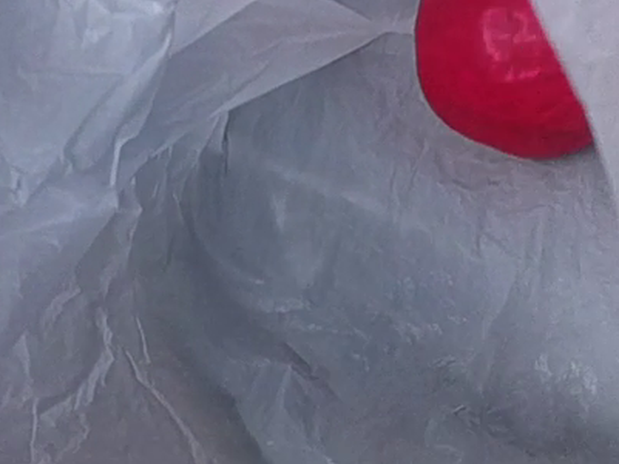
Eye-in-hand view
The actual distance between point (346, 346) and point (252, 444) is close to 4.8cm.
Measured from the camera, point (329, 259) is 19.7cm away.
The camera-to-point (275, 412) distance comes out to 17.6cm.
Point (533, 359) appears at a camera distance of 16.3cm.
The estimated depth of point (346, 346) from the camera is 18.2cm.
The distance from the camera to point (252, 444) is 17.1cm.
